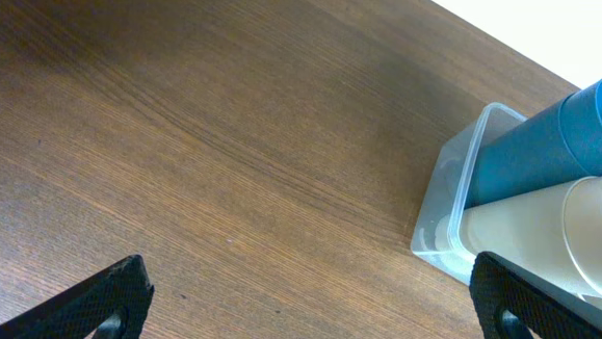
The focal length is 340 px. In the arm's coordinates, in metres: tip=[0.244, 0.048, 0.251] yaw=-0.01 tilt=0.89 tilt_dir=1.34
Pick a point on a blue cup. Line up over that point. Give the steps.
Blue cup: pixel (579, 140)
Where the gripper would land: (240, 288)
Error right in the picture ≈ 0.242 m
Error up in the picture ≈ 0.108 m
Picture right, in the arm's axes = (cos(yaw), sin(yaw)) = (cos(-0.01), sin(-0.01)) = (1.000, -0.010)
Picture up, in the arm's axes = (-sin(yaw), cos(yaw)) = (0.010, 1.000)
Move = error right × picture right + error up × picture up = 0.242 × (1.000, -0.010) + 0.108 × (0.010, 1.000) = (0.243, 0.106) m
Target = tip + move = (0.244, 0.048) + (0.243, 0.106) = (0.487, 0.154) m
Distance to move = √(0.243² + 0.106²) = 0.265 m
Lined up before moving (within 0.02 m)? 0.265 ≥ 0.02, so no
